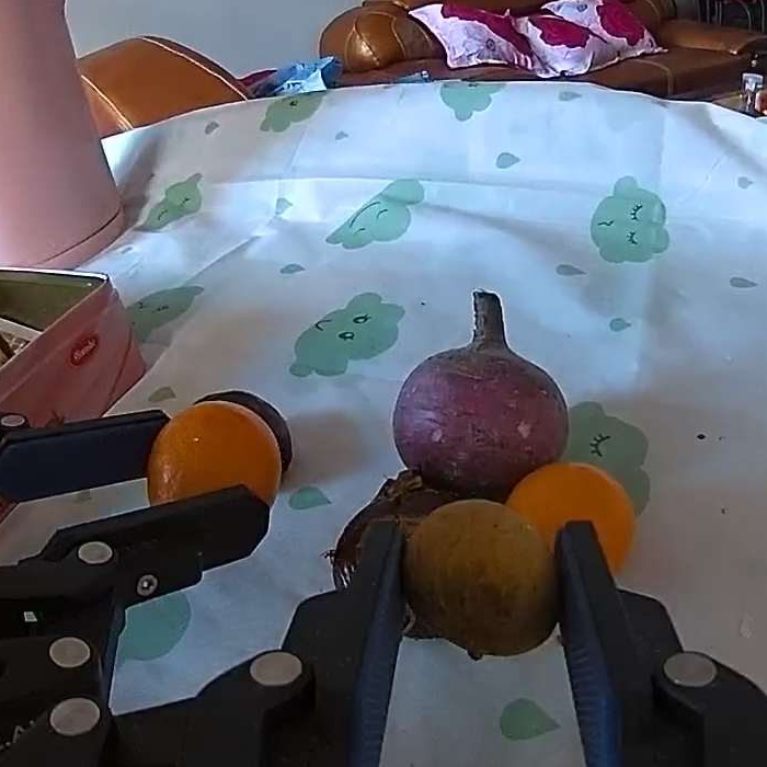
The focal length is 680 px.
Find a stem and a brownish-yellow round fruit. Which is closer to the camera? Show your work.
Stem: at (488, 311), depth ~ 20.7 cm
Brownish-yellow round fruit: at (481, 579), depth ~ 10.6 cm
Depths: 10.6 < 20.7
Closer to the camera: brownish-yellow round fruit
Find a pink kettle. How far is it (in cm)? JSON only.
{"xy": [25, 187], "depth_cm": 36.0}
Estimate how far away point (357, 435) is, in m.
0.24
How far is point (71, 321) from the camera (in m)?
0.24
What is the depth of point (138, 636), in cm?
16.8
